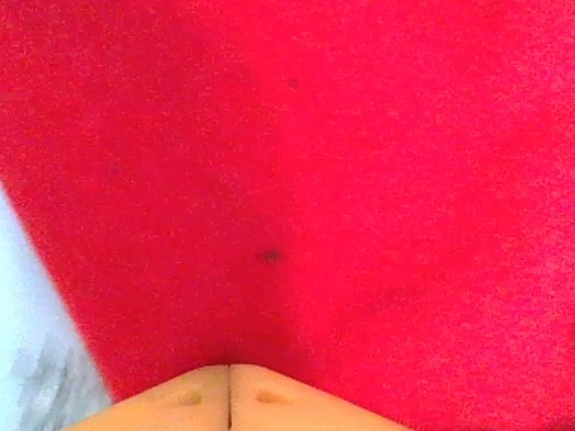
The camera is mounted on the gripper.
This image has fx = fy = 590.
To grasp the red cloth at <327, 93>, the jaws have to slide right.
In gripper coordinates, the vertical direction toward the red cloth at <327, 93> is up.
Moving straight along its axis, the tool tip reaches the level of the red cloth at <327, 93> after 0.020 m.
